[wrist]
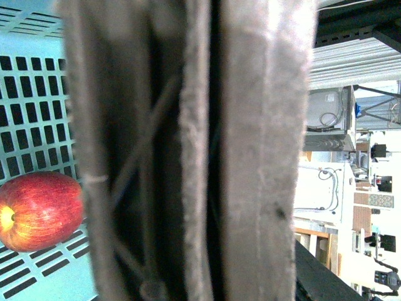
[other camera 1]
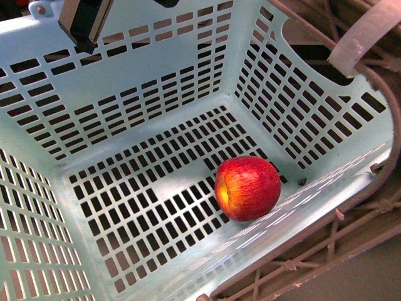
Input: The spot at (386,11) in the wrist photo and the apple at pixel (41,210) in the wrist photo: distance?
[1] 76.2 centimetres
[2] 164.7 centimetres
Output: 1
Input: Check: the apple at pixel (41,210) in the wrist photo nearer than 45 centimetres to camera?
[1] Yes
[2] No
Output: 1
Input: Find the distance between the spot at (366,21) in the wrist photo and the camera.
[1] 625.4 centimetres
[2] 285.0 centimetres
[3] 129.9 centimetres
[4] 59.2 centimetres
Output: 4
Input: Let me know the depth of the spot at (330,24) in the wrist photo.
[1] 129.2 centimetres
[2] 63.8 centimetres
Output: 2
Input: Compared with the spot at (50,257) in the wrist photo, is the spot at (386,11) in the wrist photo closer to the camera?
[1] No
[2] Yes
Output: 1
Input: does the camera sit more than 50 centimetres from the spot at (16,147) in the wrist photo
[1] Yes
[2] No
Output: 2
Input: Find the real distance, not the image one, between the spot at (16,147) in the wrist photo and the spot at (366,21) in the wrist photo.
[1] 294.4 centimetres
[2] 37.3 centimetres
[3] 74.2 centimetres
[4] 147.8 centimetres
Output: 3
